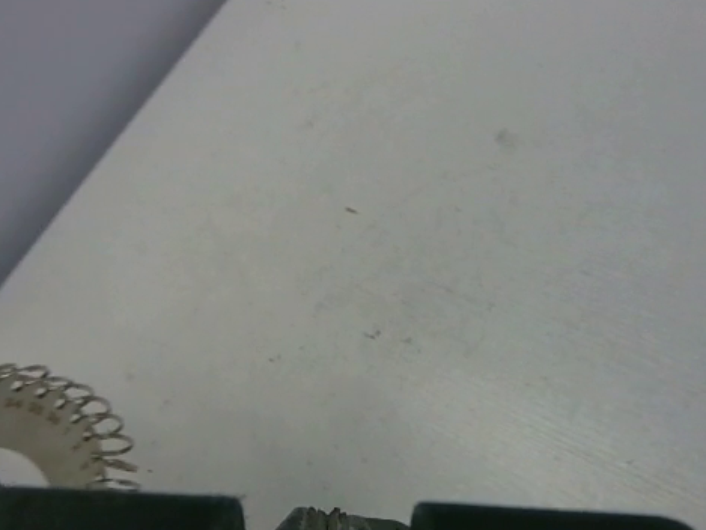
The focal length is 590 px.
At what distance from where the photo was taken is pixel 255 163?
1.720ft

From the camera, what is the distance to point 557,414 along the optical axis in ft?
1.050

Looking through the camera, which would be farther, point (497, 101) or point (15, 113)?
point (15, 113)

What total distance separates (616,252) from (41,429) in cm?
30.3

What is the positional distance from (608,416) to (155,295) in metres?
0.358

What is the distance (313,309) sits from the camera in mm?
422

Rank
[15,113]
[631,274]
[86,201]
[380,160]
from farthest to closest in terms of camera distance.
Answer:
[15,113]
[86,201]
[380,160]
[631,274]

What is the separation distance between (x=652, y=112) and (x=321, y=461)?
300 mm

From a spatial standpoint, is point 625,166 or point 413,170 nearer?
point 625,166

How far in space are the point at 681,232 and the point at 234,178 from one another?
353 millimetres

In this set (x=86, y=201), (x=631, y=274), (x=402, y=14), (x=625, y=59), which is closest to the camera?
(x=631, y=274)

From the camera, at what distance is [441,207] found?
414 mm

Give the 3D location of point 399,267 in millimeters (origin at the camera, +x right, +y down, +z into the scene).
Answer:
(31, 1, 406)

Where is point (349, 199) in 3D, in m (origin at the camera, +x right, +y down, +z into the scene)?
(-0.003, -0.051, 0.455)

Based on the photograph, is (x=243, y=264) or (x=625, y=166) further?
(x=243, y=264)

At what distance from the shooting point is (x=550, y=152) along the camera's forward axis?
395mm

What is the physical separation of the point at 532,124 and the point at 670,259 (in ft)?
0.443

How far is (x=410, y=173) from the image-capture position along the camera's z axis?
0.441 meters

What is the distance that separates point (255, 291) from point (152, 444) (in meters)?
0.133

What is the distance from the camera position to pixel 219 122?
1.897 ft

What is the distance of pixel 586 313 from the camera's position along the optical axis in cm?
33.7

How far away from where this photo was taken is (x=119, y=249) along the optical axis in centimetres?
55.4

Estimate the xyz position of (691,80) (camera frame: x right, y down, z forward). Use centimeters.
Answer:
(21.3, -11.7, 37.3)
